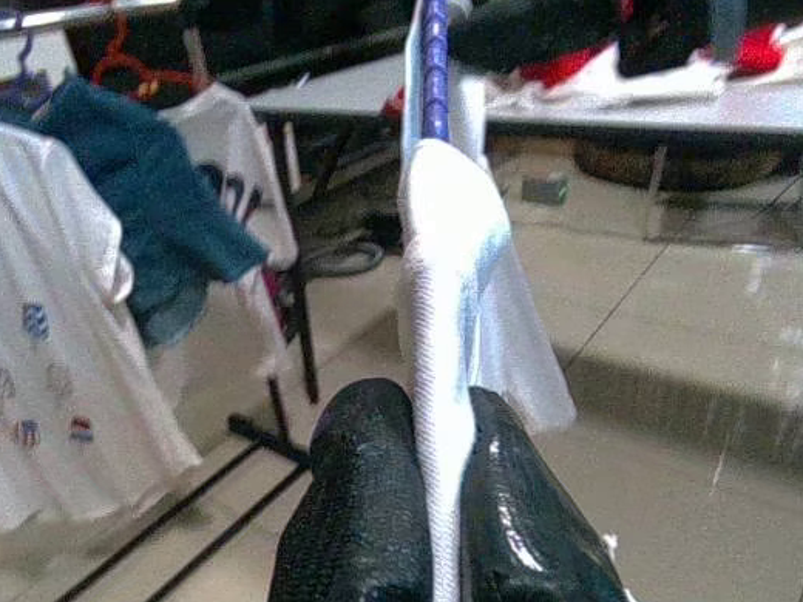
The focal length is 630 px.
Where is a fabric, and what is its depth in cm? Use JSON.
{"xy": [372, 522], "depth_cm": 6.3}
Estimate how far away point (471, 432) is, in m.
0.079
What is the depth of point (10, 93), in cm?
78.7
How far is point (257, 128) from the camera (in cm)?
94.2
